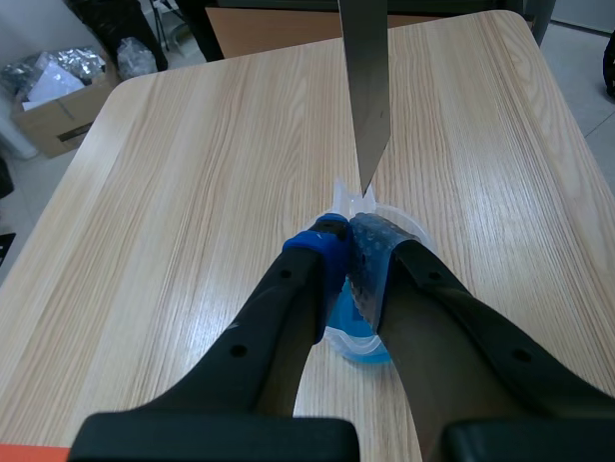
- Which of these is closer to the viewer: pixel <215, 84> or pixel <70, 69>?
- Going with pixel <215, 84>.
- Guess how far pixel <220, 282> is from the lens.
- Estimated at 14.3 inches.
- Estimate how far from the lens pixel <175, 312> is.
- 14.0 inches, roughly.
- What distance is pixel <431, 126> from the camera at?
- Roughly 16.6 inches from the viewpoint.
